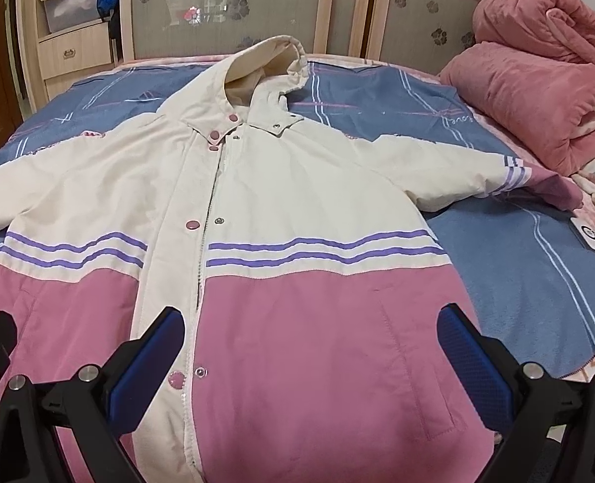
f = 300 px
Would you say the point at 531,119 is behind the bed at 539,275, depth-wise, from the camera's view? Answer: Yes
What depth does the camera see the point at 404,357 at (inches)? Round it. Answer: 9
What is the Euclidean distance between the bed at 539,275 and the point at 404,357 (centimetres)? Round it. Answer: 25
